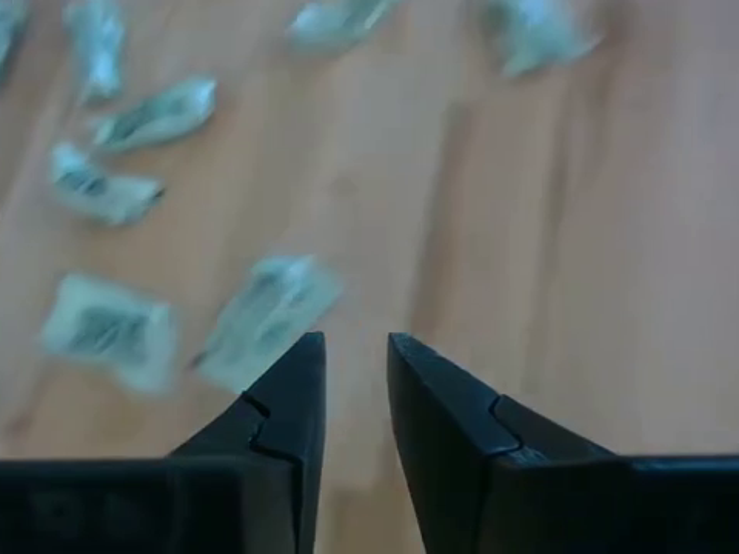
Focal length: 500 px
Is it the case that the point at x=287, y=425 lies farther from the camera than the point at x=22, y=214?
No.

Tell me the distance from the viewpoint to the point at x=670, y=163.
20.0 cm.

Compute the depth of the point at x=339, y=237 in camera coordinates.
19.4 cm.

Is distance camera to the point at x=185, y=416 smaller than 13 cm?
No.

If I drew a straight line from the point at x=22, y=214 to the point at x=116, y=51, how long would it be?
8.4 cm.

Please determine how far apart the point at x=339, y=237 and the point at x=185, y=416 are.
8.8 cm.

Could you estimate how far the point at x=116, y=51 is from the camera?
21.3 cm.

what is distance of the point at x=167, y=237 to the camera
19.5 cm.

